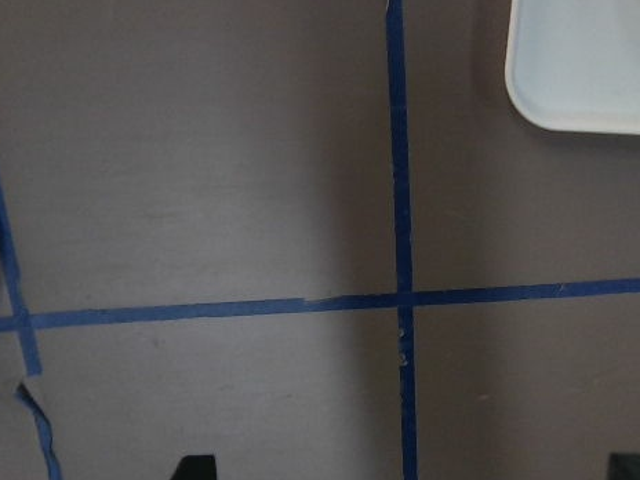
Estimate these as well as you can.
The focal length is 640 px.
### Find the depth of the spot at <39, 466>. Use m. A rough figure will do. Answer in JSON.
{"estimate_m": 0.44}

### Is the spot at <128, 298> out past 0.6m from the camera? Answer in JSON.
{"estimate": false}

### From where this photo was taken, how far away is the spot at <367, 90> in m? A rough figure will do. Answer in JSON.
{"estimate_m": 0.37}

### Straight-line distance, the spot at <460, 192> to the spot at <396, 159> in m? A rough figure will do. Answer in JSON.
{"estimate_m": 0.04}

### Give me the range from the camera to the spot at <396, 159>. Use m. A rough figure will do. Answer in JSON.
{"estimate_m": 0.38}

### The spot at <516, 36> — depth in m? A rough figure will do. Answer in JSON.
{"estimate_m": 0.36}

